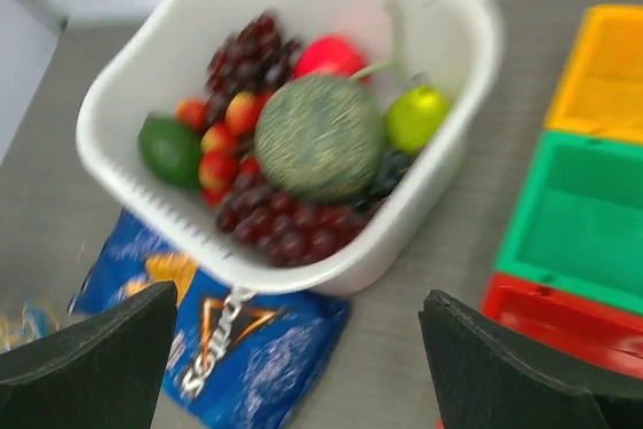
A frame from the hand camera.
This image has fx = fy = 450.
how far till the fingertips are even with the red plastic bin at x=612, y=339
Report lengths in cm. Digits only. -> 7.0
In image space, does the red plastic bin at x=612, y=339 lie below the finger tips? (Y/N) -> Y.
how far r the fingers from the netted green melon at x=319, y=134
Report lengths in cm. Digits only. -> 24.1
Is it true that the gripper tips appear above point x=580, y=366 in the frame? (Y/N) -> Y.
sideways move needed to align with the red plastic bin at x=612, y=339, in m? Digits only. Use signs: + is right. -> +0.224
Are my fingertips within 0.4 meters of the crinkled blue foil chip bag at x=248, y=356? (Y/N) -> Y.
